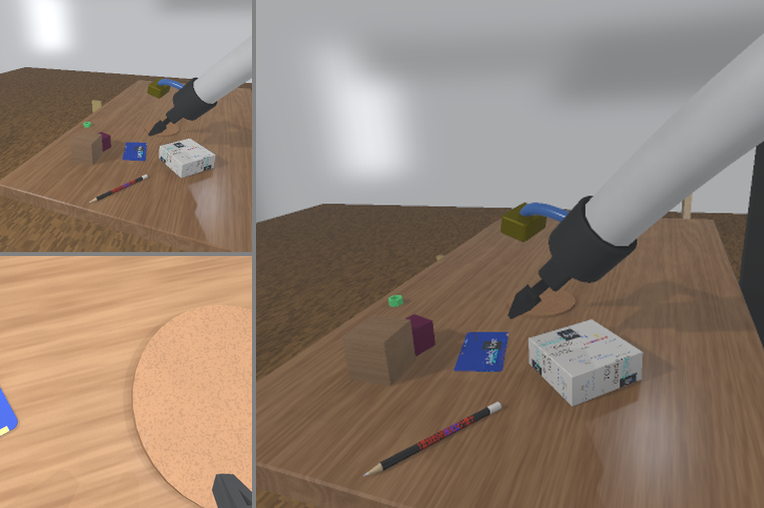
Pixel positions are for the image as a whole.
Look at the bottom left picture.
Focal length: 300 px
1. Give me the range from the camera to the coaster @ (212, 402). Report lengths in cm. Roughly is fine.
The camera is 14 cm from the coaster @ (212, 402).
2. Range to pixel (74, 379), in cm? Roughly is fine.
It's 13 cm away.
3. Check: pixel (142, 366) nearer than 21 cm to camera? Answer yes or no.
yes
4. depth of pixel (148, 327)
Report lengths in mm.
That's 145 mm.
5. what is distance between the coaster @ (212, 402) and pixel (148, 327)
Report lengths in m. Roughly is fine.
~0.05 m
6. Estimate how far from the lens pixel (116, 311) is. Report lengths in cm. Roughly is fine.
The camera is 14 cm from pixel (116, 311).
